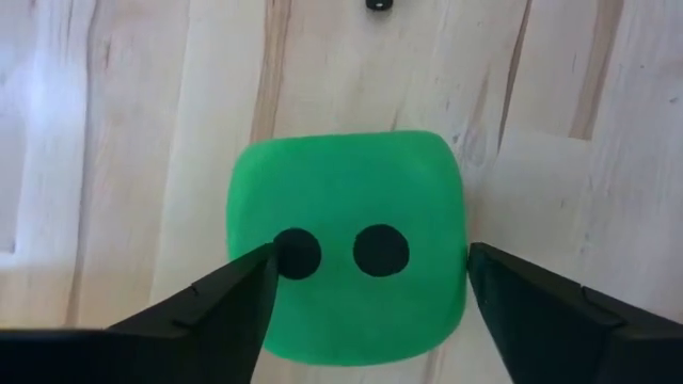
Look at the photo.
Q: What is the lateral distance, with direction, from the gripper tips to the bright green die?
A: left by 0.009 m
Q: How much higher or lower than the tool line is the bright green die, as seen by the wrist camera?
A: up by 0.002 m
